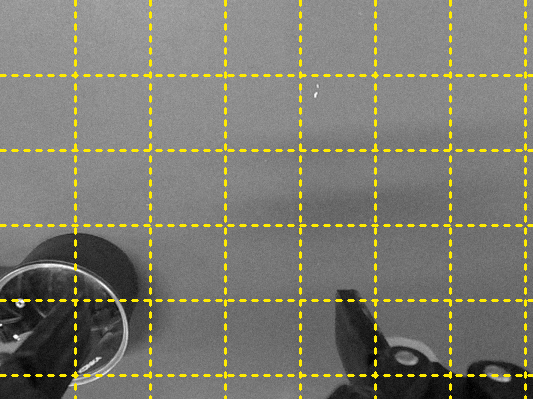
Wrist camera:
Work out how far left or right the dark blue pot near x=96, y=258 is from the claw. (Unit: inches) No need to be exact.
left: 7 in
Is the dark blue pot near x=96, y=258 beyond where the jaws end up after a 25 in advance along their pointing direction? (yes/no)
no
